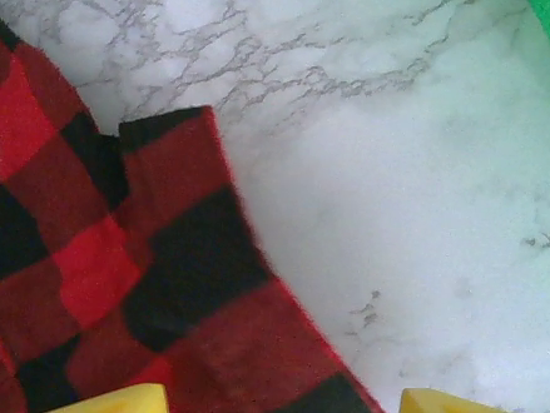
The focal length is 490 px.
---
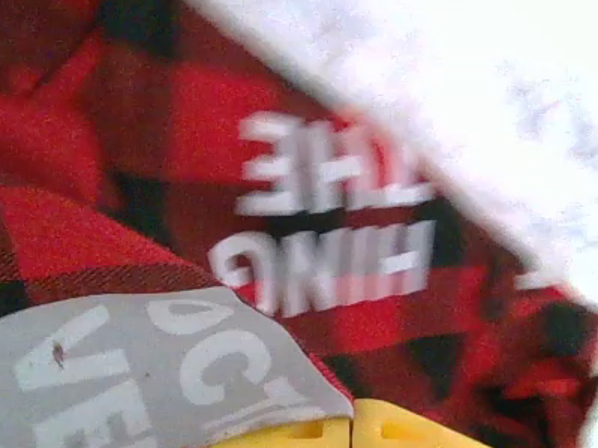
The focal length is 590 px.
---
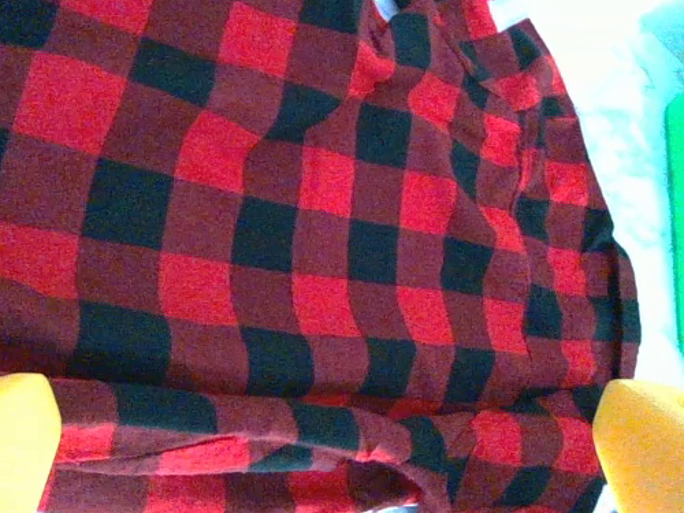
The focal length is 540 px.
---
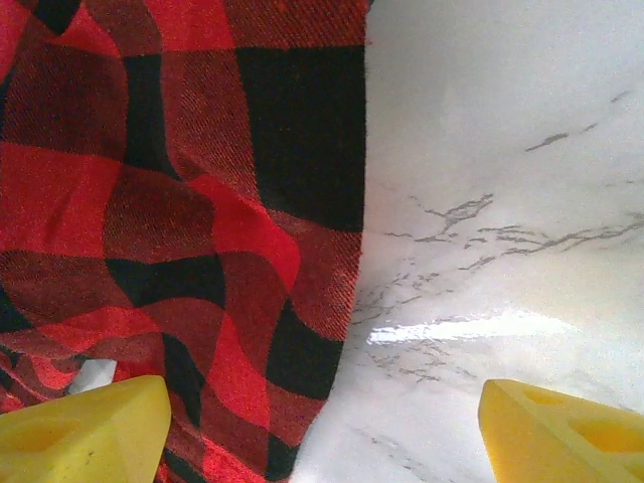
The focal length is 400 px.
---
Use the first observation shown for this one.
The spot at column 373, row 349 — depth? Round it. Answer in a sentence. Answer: The depth at the spot at column 373, row 349 is 21 centimetres.
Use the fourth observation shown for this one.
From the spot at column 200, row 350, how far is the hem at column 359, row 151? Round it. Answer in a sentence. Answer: Going straight from the spot at column 200, row 350 to the hem at column 359, row 151 covers 12 centimetres.
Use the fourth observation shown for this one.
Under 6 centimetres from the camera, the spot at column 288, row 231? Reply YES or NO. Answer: NO.
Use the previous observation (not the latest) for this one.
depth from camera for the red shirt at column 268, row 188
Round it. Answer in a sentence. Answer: The depth at the red shirt at column 268, row 188 is 31 centimetres.
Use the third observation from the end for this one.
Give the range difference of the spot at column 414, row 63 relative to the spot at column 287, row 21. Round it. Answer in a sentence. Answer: The distance from the camera to the spot at column 414, row 63 exceeds that to the spot at column 287, row 21 by 4 centimetres.
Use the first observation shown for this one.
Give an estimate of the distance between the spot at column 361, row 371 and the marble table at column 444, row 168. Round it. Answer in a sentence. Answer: The vector from the spot at column 361, row 371 to the marble table at column 444, row 168 has a length of 9 centimetres.
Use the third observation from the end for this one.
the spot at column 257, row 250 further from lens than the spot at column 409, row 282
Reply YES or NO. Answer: NO.
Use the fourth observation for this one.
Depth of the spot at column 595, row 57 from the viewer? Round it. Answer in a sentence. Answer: The depth of the spot at column 595, row 57 is 8 centimetres.
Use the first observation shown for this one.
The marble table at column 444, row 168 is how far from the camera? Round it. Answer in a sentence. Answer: Along the camera's viewing axis, the marble table at column 444, row 168 is 20 centimetres out.
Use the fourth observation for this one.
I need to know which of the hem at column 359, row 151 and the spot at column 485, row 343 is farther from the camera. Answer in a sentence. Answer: Measured from the camera, the farther of the hem at column 359, row 151 and the spot at column 485, row 343 is the spot at column 485, row 343.
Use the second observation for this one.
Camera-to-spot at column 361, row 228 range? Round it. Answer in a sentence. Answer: The depth at the spot at column 361, row 228 is 27 centimetres.
